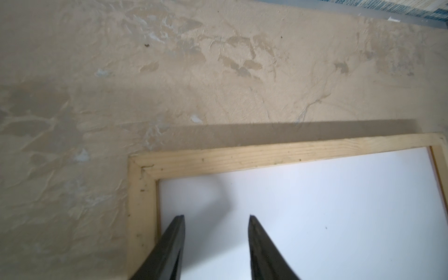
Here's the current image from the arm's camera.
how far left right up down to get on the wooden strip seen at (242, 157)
right: 2cm, then up: 2cm

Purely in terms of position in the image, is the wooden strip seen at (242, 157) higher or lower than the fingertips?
higher

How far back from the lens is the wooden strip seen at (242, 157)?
12cm

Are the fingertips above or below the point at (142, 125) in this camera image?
below

